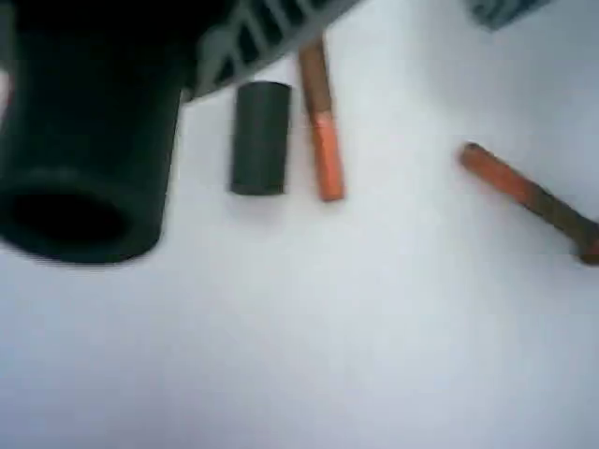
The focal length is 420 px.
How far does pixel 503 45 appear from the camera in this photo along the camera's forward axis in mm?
259

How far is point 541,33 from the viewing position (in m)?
0.26

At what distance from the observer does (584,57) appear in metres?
0.25

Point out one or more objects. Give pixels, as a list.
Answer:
- loose sleeve [260,138]
